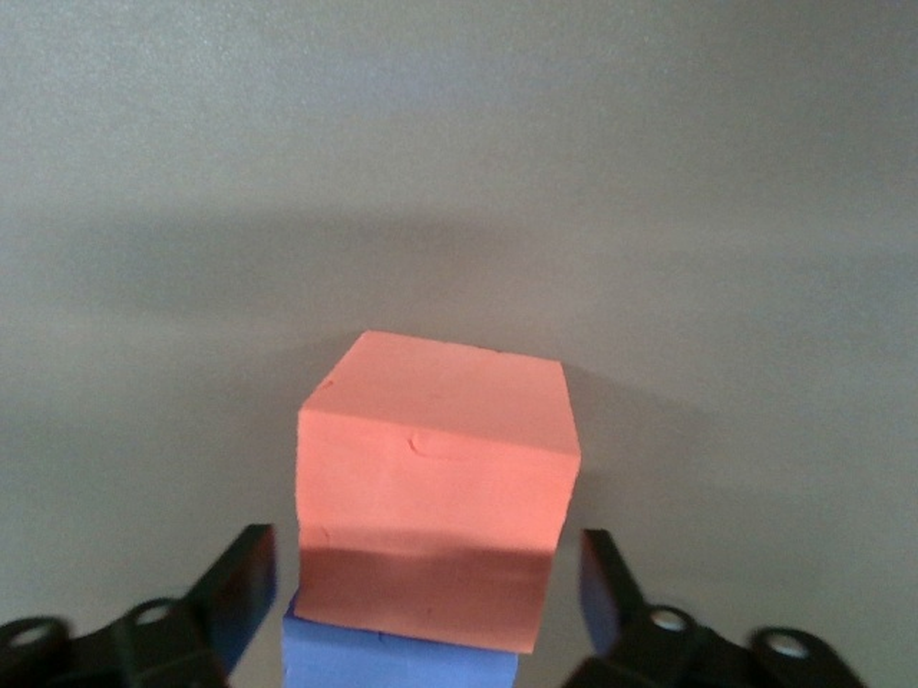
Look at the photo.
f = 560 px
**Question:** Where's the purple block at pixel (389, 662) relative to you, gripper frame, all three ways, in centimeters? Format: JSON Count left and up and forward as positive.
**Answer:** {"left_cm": 0.8, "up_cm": -1.3, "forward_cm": -2.9}

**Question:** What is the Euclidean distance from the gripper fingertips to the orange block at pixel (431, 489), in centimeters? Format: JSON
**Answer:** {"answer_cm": 5.4}

